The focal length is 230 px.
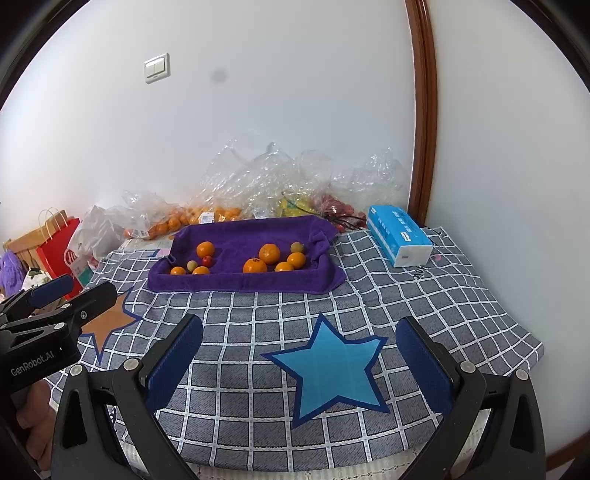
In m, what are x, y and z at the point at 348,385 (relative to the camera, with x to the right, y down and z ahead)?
(0.065, 0.176, 0.232)

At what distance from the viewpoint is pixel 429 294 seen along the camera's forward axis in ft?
1.101

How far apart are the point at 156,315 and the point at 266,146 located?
0.512 meters

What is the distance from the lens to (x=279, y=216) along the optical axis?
1.896 feet

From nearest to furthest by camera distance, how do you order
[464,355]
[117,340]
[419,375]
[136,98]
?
[419,375]
[464,355]
[117,340]
[136,98]

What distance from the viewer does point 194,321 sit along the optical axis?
97 millimetres

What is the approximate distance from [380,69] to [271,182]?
0.475 m

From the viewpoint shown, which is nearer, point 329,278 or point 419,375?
point 419,375

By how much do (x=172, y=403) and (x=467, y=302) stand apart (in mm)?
489

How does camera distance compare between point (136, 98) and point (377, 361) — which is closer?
point (377, 361)

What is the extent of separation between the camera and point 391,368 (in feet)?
0.778

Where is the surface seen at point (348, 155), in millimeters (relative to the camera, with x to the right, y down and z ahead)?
(156, -252, 631)

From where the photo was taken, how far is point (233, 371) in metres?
0.250

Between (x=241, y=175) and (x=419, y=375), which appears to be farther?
(x=241, y=175)

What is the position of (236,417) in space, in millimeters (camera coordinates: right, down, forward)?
(-71, 208, 202)

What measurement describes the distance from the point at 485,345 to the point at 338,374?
0.785ft

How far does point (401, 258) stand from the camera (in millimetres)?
399

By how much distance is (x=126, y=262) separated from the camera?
46.9cm

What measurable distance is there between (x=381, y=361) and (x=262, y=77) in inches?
26.91

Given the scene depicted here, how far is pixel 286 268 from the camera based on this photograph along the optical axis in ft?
1.309

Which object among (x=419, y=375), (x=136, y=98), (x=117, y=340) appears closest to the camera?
(x=419, y=375)

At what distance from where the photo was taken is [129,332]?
29.4 cm

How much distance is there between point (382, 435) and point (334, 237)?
1.332 feet
